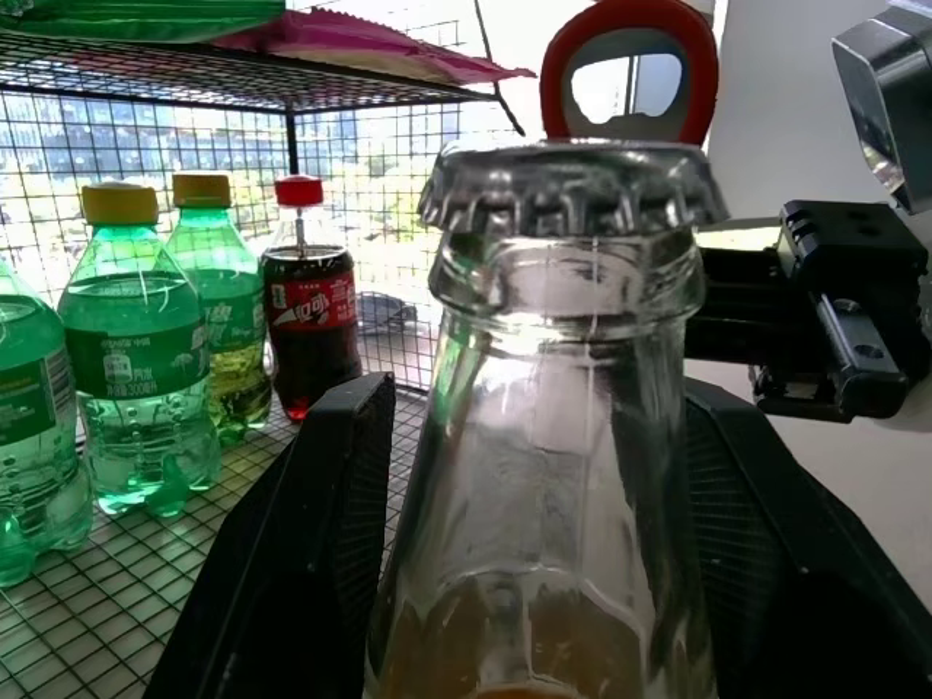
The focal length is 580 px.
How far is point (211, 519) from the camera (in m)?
0.29
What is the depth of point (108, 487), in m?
0.29
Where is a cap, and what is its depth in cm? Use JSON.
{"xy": [111, 203], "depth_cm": 26.3}
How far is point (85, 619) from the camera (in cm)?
23.1
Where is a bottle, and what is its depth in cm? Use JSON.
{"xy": [131, 312], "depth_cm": 26.0}
